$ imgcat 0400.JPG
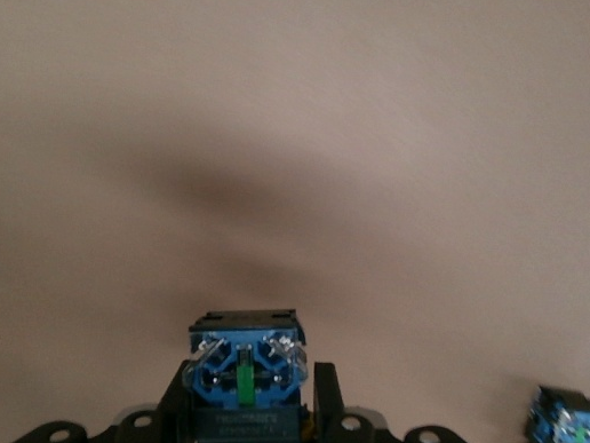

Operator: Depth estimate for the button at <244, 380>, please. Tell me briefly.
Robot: The depth is 13.2 centimeters.
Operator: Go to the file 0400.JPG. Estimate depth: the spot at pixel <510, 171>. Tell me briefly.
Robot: Looks like 27.3 centimeters.
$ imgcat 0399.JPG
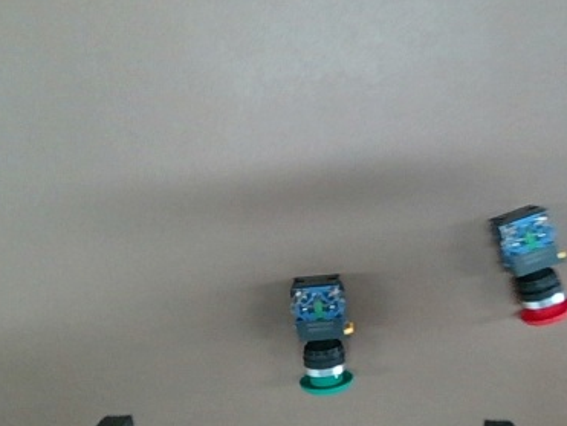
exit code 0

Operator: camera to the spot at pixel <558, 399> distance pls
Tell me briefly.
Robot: It's roughly 42.2 centimeters from the lens.
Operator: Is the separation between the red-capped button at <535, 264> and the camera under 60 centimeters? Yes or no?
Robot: yes
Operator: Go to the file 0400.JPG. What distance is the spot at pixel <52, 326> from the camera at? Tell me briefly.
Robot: Somewhere near 29.1 centimeters.
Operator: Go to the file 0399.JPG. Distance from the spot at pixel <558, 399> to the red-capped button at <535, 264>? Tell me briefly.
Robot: 12.3 centimeters
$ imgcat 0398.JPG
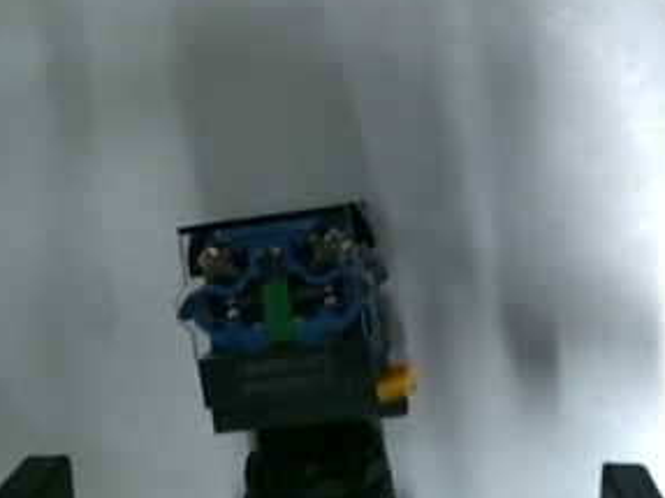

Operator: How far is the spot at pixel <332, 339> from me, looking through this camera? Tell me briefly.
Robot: Approximately 16.9 centimeters.
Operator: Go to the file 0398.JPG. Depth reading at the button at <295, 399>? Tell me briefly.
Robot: The camera is 17.1 centimeters from the button at <295, 399>.
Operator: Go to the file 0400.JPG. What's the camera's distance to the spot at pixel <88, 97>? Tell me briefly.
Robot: 26.0 centimeters from the camera.
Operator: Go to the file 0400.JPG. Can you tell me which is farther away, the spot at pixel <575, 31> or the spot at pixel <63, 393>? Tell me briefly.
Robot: The more distant is the spot at pixel <63, 393>.
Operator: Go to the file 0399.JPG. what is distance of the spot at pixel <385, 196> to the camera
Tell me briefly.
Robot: About 40.5 centimeters.
